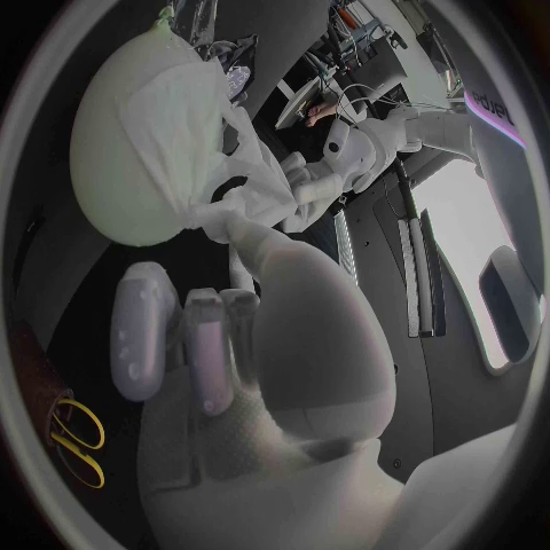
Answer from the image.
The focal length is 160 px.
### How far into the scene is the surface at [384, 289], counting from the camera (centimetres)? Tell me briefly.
Looks like 132 cm.

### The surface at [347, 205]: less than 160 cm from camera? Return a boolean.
false

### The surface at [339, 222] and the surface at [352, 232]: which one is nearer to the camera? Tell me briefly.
Closer: the surface at [352, 232]

